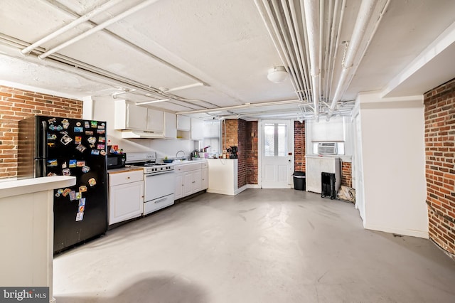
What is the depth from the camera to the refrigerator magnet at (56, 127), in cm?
242.6
